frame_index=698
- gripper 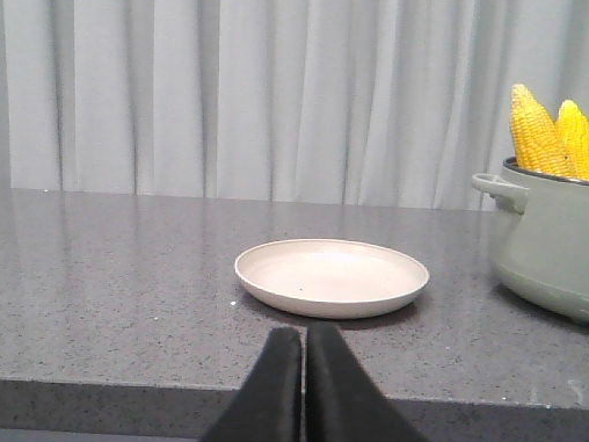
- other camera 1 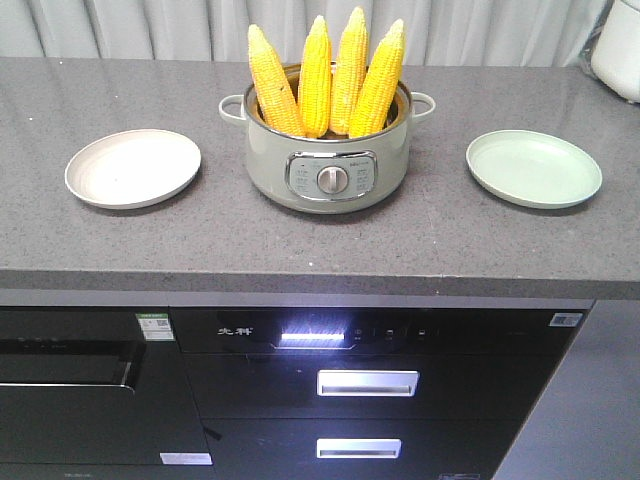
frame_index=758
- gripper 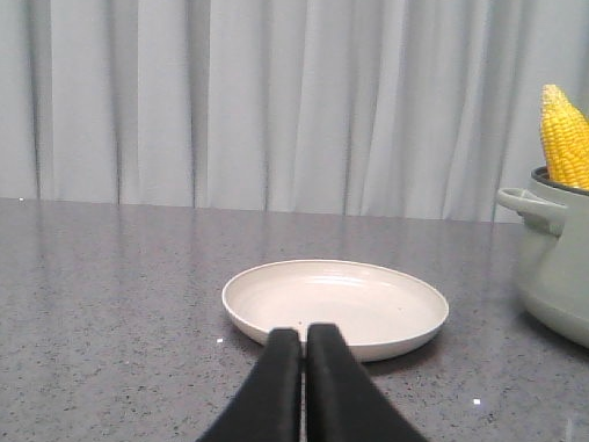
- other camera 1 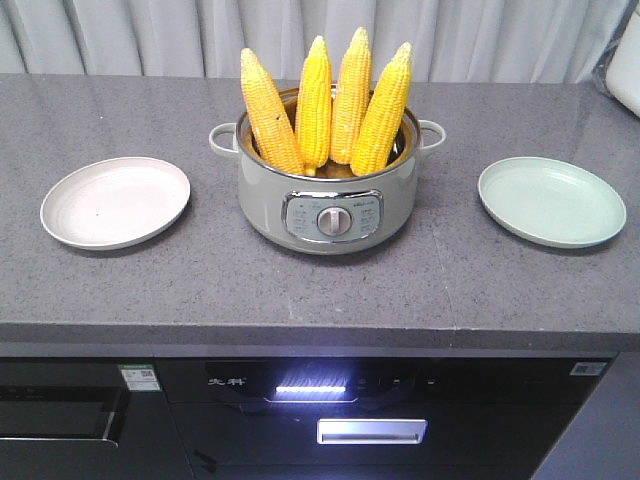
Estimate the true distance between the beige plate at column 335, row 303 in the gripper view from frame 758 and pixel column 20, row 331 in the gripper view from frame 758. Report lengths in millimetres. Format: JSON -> {"answer_mm": 272}
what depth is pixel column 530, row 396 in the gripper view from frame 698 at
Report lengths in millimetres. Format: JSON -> {"answer_mm": 409}
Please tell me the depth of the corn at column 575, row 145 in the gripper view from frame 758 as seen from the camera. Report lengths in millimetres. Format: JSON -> {"answer_mm": 495}
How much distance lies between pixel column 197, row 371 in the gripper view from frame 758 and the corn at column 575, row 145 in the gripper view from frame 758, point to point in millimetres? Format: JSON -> {"answer_mm": 365}
